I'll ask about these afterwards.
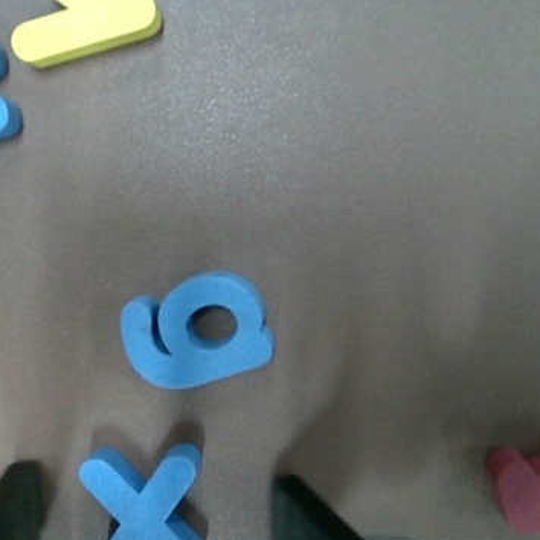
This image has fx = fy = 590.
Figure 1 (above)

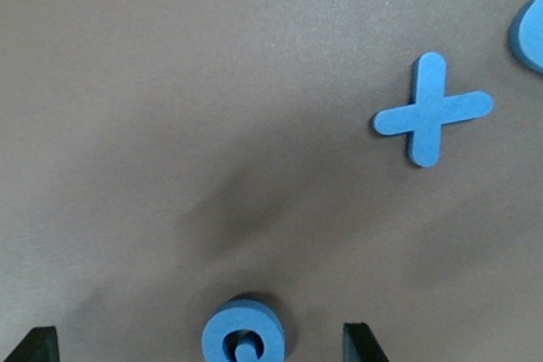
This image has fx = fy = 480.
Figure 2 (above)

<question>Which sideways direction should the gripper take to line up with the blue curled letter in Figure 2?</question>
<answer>right</answer>
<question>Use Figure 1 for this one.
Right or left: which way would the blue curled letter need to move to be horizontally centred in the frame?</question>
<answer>right</answer>
